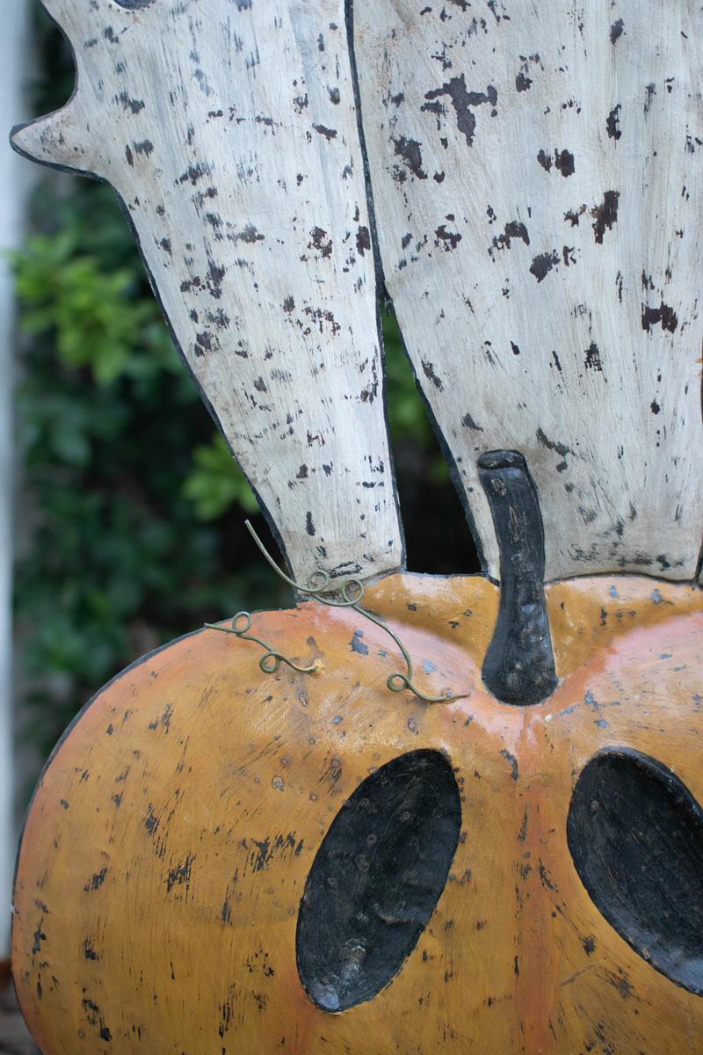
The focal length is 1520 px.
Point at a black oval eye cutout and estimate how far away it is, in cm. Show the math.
Position in the image: (376, 879)
Endpoints: (322, 1007), (433, 753)
Apparent size = sqrt((433 - 322)**2 + (1007 - 753)**2) = 277 px
Physical size ~ 10.0 cm
Depth = focal length * physical size / apparent size = 1520 * 10.0 / 277 = 54.9 cm
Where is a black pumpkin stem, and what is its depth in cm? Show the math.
Position in the image: (518, 585)
Endpoints: (508, 450), (525, 703)
Apparent size = sqrt((525 - 508)**2 + (703 - 450)**2) = 254 px
Physical size ~ 9.5 cm
Depth = focal length * physical size / apparent size = 1520 * 9.5 / 254 = 56.9 cm
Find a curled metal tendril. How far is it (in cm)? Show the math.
Position in the image: (334, 600)
Endpoints: (246, 522), (465, 695)
Apparent size = sqrt((465 - 246)**2 + (695 - 522)**2) = 279 px
Physical size ~ 10.5 cm
Depth = focal length * physical size / apparent size = 1520 * 10.5 / 279 = 57.2 cm
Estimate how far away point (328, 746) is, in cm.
53.9
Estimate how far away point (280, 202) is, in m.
0.576
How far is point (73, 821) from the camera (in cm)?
55.5
